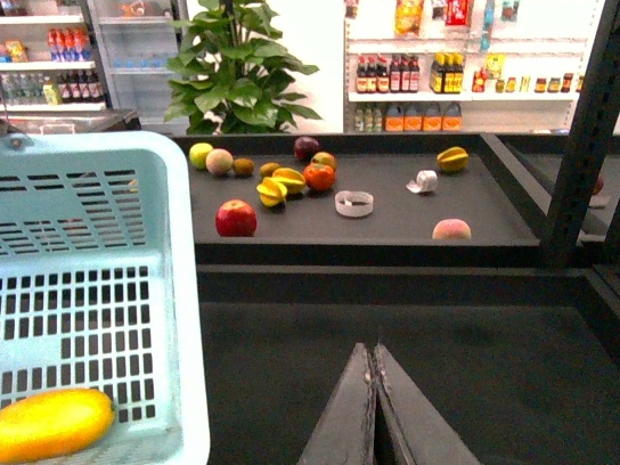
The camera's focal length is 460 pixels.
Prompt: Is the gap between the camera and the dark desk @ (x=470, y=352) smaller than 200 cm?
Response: yes

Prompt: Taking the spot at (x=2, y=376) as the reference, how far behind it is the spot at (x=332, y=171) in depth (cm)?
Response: 77 cm

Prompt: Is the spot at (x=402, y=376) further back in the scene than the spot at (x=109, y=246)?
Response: no

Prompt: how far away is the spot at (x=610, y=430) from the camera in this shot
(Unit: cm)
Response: 57 cm

